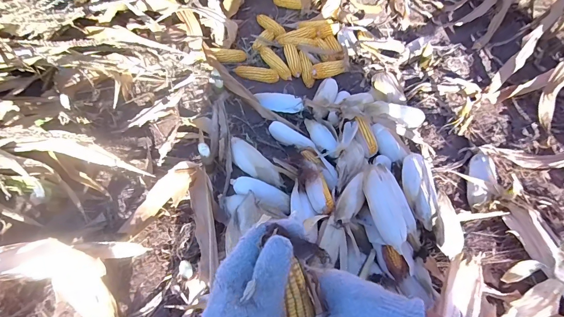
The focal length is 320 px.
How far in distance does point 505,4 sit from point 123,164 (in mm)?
1647

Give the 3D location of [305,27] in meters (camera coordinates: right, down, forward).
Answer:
(0.102, -0.564, 1.381)

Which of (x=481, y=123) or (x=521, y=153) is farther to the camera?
(x=481, y=123)

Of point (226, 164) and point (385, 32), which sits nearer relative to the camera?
point (226, 164)

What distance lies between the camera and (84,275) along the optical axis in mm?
715

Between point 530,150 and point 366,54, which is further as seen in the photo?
point 366,54

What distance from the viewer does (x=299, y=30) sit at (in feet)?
4.417

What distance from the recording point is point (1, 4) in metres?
0.729

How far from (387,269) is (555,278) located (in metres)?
0.385

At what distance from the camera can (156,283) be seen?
2.562 ft

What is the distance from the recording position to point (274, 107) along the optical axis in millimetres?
1139

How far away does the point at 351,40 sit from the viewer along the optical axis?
4.390 feet

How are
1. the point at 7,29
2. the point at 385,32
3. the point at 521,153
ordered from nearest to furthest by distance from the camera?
the point at 7,29
the point at 521,153
the point at 385,32

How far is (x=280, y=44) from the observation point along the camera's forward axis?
1.312 m

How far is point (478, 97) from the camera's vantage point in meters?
1.150

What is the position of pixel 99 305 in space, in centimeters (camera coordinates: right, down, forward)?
(-40.6, 32.7, 71.3)

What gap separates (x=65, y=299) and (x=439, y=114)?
1209 mm

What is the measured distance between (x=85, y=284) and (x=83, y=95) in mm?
699

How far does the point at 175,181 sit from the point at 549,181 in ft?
3.613

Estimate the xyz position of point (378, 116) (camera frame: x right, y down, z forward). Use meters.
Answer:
(0.300, -0.130, 0.992)

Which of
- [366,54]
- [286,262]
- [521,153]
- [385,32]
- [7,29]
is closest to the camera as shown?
[286,262]

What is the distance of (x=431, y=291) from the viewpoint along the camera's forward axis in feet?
2.388

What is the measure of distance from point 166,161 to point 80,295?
41.3 centimetres
